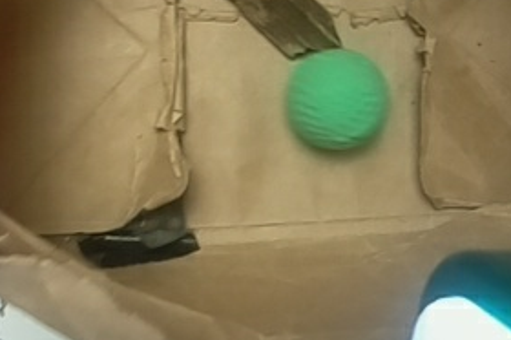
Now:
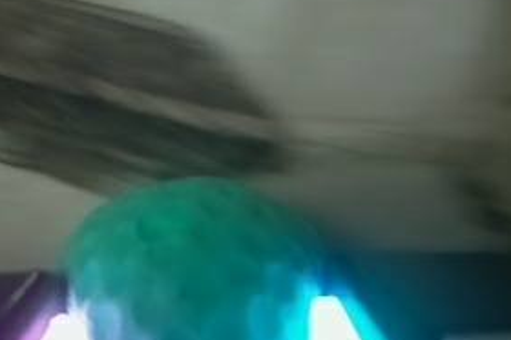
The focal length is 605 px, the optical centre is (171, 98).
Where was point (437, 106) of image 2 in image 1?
[395, 2]
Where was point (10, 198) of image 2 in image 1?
[267, 43]
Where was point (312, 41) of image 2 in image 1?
out of view
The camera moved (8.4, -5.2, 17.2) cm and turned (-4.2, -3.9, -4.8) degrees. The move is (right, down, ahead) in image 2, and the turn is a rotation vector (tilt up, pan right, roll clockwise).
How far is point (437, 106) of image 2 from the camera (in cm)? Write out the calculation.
Match in image 1: (395, 2)
Lens distortion: small
Corrected for the turn = (395, 2) rotated by (4.2, 3.9, 4.8) degrees = (456, -26)
Parallax in y = -26 − 106 = -132 px
Pixels from centre = -26 − 98 = -124 px
Depth = (focal length × move down − pixels from centre × move ahead) / parallax = (605 × (-5.2) − (-124) × 17.2) / (-132) = (-3146 − (-2132.8)) / (-132) = -1013.2 / (-132) = 7.7 cm
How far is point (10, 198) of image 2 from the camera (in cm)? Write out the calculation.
Match in image 1: (267, 43)
Lens distortion: small
Corrected for the turn = (267, 43) rotated by (4.2, 3.9, 4.8) degrees = (317, 7)
Parallax in x = 317 − 10 = 307 px
Pixels from centre = 317 − 171 = 146 px
Depth = (focal length × move right − pixels from centre × move ahead) / parallax = (605 × 8.4 − 146 × 17.2) / 307 = (5082 − 2511.2) / 307 = 2570.8 / 307 = 8.4 cm
